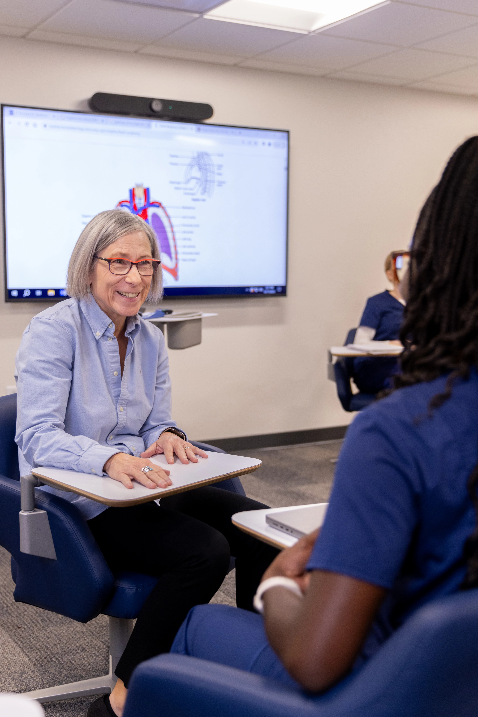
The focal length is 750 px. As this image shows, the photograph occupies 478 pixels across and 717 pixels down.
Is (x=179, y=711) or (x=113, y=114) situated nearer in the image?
(x=179, y=711)

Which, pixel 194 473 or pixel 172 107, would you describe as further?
pixel 172 107

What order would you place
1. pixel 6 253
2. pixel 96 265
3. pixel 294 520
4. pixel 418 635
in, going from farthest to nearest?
pixel 6 253
pixel 96 265
pixel 294 520
pixel 418 635

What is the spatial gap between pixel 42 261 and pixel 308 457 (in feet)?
6.96

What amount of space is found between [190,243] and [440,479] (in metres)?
3.97

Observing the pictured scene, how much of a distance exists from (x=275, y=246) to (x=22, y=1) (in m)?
2.11

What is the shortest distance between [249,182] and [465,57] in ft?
5.09

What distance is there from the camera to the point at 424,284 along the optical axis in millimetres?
990

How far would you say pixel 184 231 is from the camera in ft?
15.4

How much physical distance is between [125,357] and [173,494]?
509 mm

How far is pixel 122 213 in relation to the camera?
2.12m

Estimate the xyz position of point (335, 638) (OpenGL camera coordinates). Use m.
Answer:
(0.11, -0.33, -0.87)

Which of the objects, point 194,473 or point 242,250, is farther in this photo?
point 242,250

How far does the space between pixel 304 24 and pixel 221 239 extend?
1.36 m

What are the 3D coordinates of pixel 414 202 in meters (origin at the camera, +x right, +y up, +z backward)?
(1.33, 1.19, -5.65)

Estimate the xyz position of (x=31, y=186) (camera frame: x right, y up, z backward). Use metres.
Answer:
(-1.16, 0.96, -4.19)

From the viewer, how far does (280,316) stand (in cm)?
514

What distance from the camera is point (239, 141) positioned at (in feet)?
15.7

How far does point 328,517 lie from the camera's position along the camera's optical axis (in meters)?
0.88

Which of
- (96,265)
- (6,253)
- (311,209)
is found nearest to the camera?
(96,265)

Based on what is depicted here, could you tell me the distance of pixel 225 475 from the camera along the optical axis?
1.68 m

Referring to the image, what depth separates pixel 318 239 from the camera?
5217mm

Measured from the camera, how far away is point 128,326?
2127 mm
